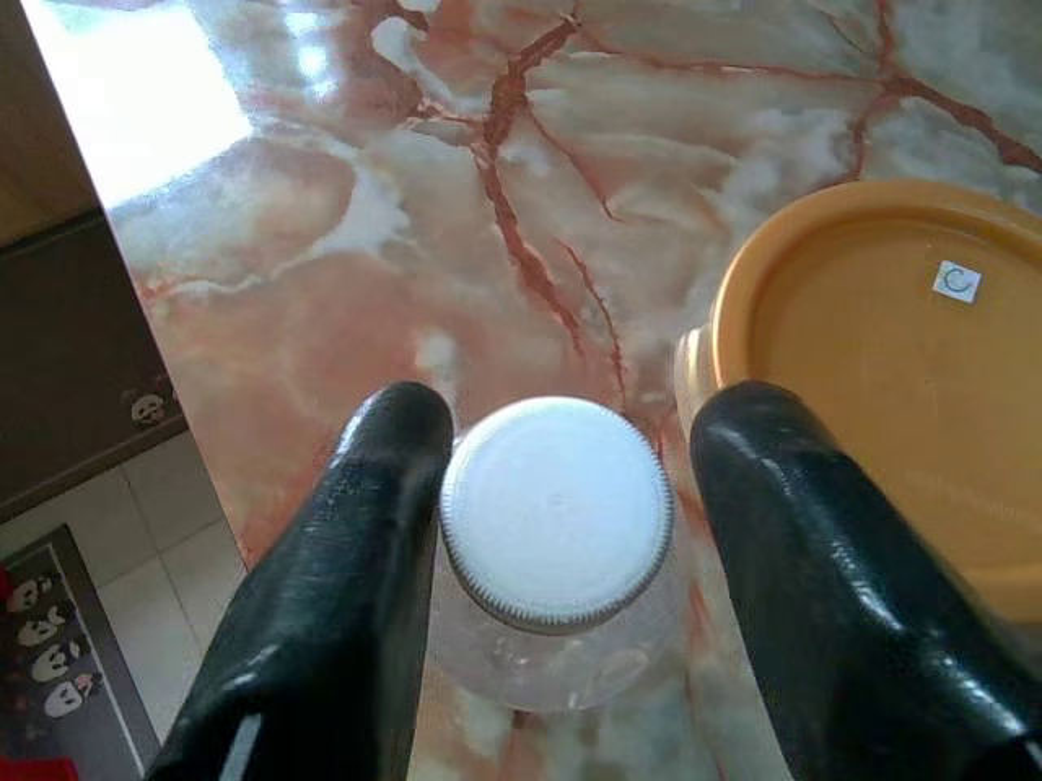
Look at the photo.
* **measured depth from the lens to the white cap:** 9.4 centimeters
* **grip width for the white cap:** 3.2 centimeters
